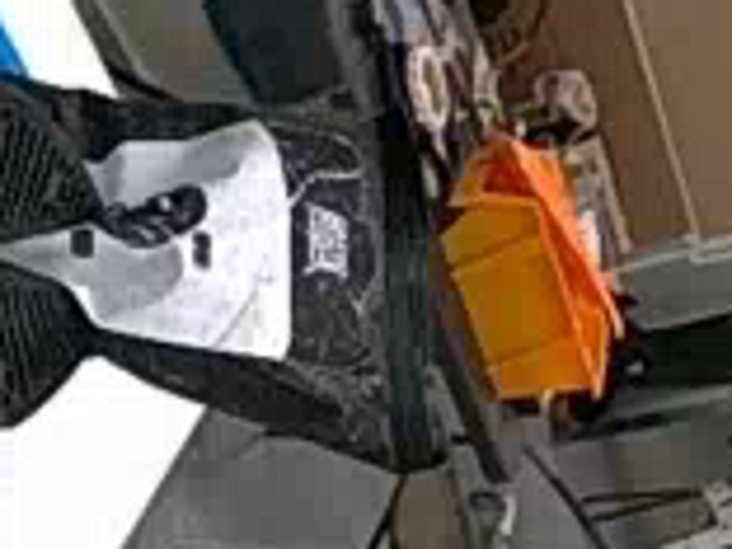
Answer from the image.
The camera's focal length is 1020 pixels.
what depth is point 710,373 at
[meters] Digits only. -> 4.94
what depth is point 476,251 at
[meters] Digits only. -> 1.40
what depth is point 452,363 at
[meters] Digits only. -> 1.41
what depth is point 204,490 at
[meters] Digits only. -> 2.13
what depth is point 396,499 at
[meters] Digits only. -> 1.86
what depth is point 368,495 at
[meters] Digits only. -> 2.80
